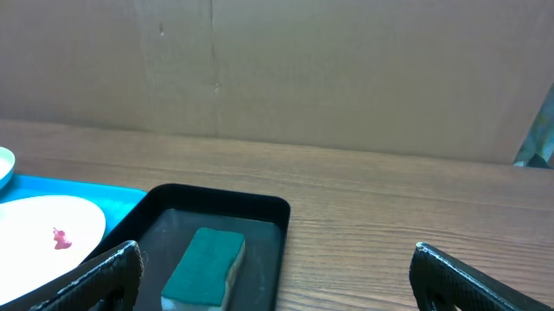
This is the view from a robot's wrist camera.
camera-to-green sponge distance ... 25.5cm
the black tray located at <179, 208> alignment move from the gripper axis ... left: 13.5cm, down: 16.2cm
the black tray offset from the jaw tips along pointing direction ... 25.4cm
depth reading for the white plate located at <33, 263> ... 29.5cm
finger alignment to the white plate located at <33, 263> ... left: 25.7cm, down: 15.7cm
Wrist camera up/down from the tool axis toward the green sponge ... down
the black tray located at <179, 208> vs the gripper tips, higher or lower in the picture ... higher
